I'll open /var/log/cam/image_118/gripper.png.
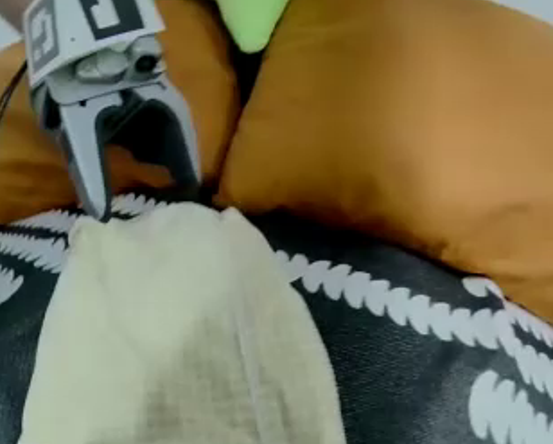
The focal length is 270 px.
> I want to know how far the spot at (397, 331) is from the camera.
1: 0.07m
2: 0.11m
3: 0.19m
3
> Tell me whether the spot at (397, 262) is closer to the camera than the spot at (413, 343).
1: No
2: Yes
1
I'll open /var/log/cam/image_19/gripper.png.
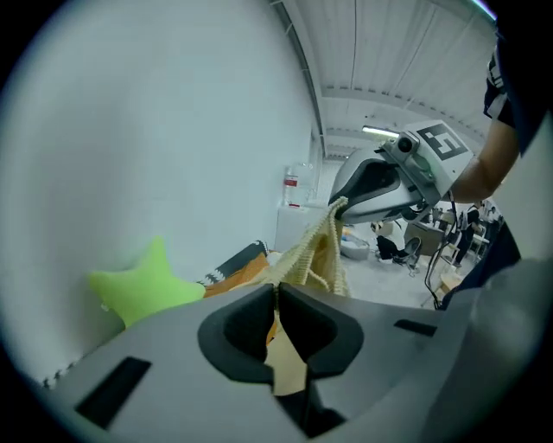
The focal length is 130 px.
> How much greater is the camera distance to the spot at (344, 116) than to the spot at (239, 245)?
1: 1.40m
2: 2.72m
1
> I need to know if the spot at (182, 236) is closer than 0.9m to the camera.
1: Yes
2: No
1
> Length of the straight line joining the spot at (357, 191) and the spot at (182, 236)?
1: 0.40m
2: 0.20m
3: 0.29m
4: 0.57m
4
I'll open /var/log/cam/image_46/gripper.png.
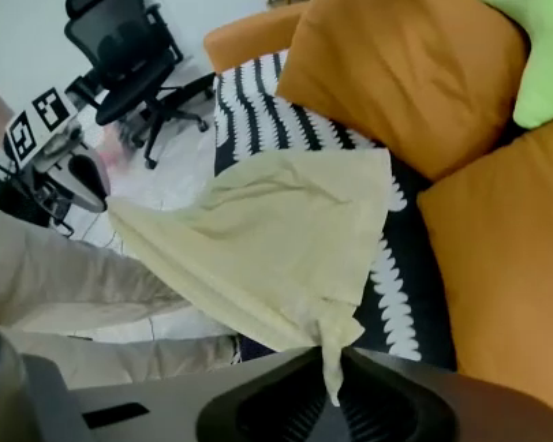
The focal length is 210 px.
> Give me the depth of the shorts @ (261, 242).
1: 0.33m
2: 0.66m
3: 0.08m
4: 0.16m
1
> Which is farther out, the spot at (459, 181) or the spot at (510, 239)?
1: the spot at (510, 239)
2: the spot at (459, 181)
2
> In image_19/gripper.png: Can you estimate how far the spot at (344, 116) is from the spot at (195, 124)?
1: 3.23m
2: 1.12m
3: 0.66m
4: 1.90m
1
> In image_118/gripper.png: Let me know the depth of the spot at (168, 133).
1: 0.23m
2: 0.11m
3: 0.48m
1
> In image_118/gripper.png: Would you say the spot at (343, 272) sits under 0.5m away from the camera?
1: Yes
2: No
1
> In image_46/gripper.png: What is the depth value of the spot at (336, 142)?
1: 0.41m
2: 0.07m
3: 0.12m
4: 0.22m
1
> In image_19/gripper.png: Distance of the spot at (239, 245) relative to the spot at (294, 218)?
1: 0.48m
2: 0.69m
2
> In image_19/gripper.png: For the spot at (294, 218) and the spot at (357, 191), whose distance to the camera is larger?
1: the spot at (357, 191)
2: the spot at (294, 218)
2
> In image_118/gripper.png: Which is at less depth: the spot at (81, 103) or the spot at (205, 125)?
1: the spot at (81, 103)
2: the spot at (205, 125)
1
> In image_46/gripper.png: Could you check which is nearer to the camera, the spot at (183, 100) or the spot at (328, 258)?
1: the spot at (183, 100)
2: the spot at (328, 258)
2
